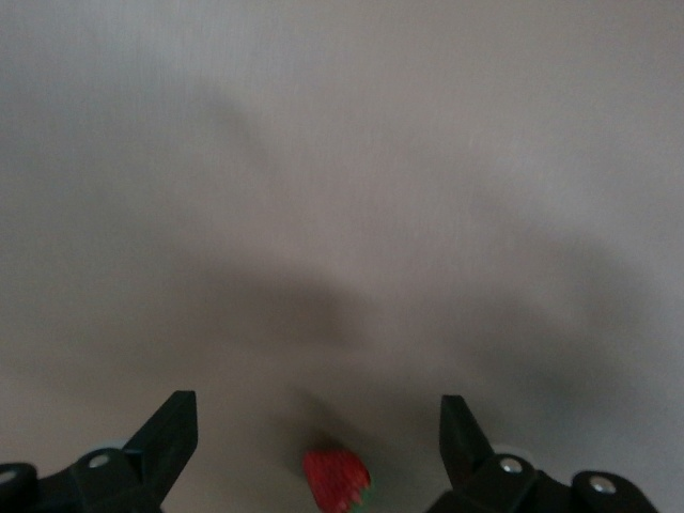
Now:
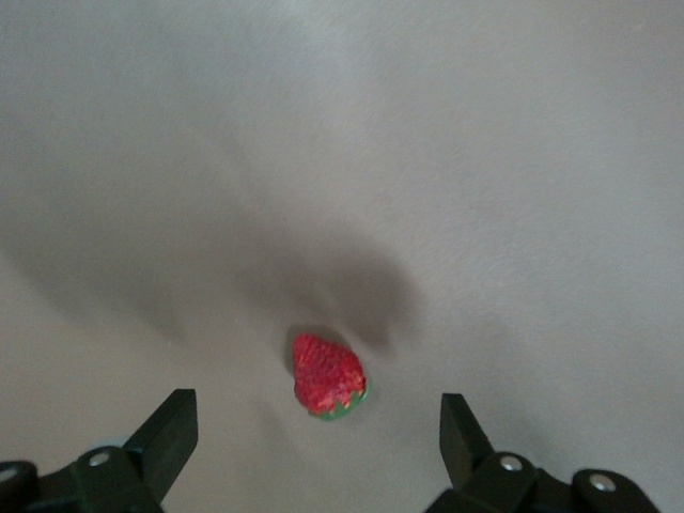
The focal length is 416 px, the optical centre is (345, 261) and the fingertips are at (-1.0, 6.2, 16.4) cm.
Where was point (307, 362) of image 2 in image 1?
[317, 478]
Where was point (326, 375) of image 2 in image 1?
[334, 484]
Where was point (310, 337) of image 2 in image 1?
[313, 453]
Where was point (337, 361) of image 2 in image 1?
[340, 468]
